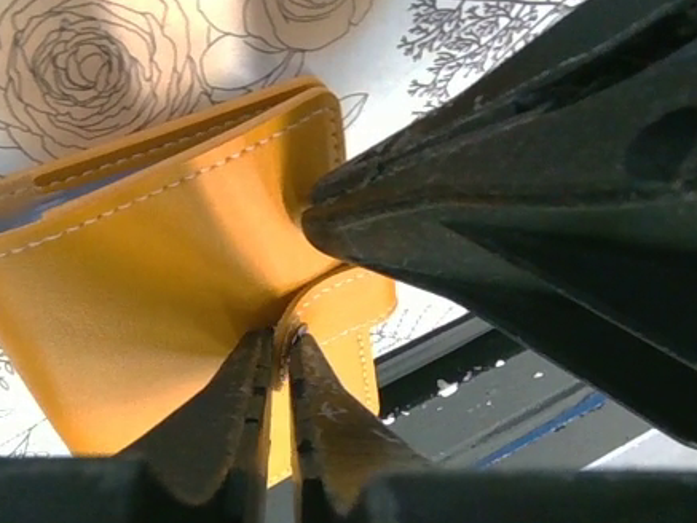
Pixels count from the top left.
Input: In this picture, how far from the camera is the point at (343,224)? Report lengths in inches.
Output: 4.7 in.
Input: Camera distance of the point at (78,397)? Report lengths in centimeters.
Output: 13.2 cm.
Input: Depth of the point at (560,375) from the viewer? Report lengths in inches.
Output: 10.6 in.
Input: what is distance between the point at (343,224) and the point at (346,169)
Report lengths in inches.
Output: 0.4 in.
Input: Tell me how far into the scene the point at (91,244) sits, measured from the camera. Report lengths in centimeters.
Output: 11.4 cm.
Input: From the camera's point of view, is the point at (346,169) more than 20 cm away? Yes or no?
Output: No.
